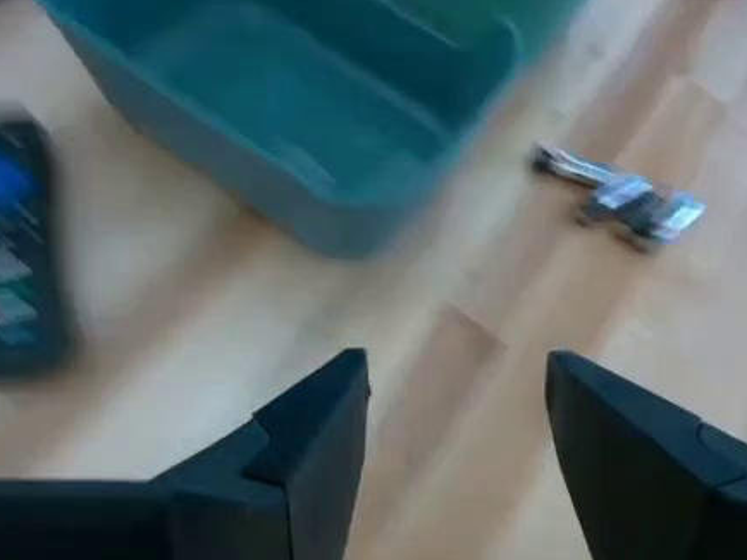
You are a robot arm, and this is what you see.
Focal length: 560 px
Q: If the robot kept only the right half of the image, would the black remote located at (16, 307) still be visible?
A: no
Q: Moving the black remote which way, right or left, would make it more off-centre in the picture?
A: left
